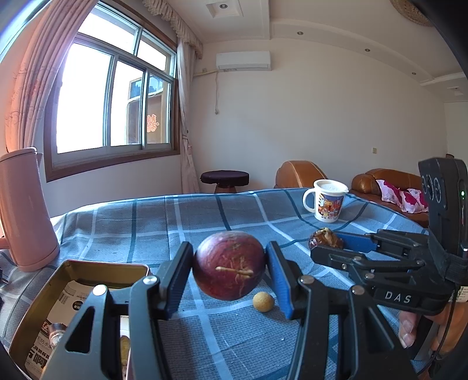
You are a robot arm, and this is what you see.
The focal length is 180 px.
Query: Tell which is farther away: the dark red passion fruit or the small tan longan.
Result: The small tan longan
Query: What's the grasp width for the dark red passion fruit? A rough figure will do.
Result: 4 cm
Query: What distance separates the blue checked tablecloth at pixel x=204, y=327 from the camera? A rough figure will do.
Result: 16 cm
